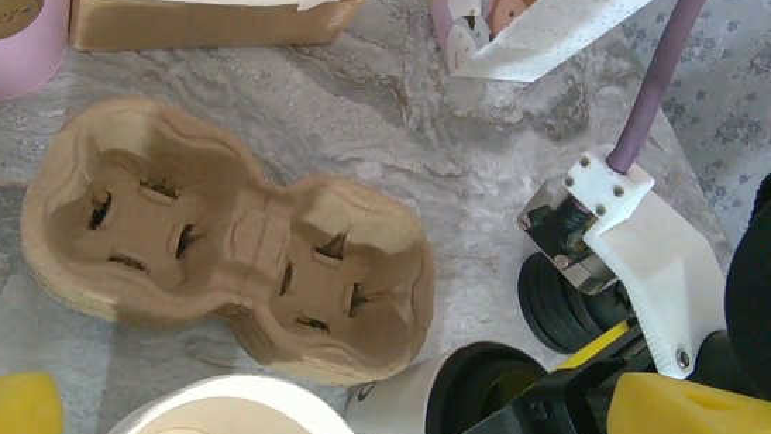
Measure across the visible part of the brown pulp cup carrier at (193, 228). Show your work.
True size ≈ 21.2 cm
Edge pixels: (34, 181), (431, 299)
Size in the image = √((431 - 34)² + (299 - 181)²) = 414 px
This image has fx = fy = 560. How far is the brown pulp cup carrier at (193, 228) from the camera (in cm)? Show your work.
Distance from the camera = focal length · true size / size in the image = 560 · 21.2 / 414 = 28.7 cm
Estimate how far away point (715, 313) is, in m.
0.188
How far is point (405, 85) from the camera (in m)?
0.488
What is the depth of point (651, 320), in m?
0.174
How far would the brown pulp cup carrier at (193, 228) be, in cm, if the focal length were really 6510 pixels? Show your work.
Distance from the camera = focal length · true size / size in the image = 6510 · 21.2 / 414 = 333.4 cm
